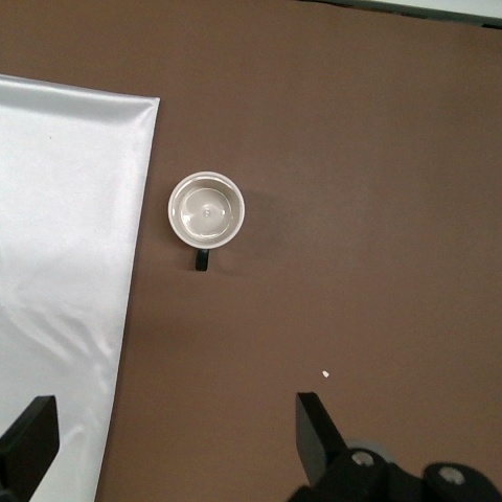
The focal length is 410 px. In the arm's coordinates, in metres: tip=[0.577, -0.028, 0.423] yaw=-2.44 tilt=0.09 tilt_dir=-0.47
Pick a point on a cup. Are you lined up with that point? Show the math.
Cup: at (207, 206)
Going straight down, the gripper lands at: (205, 285)
Offset right in the image ≈ 0.005 m
Offset up in the image ≈ 0.114 m
Image right, in the arm's axes = (cos(yaw), sin(yaw)) = (cos(-2.44), sin(-2.44)) = (-0.764, -0.645)
Image up, in the arm's axes = (-sin(yaw), cos(yaw)) = (0.645, -0.764)
Move = offset right × image right + offset up × image up = 0.005 × (-0.764, -0.645) + 0.114 × (0.645, -0.764) = (0.070, -0.090) m
Goal = tip + move = (0.577, -0.028) + (0.070, -0.090) = (0.647, -0.118) m
Distance to move = √(0.070² + (-0.090)²) = 0.114 m
Lined up (within 0.02 m)? 0.114 ≥ 0.02, so no
